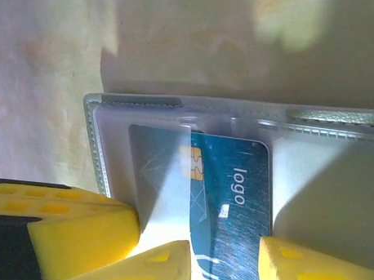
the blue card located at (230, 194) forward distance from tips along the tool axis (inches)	0.4
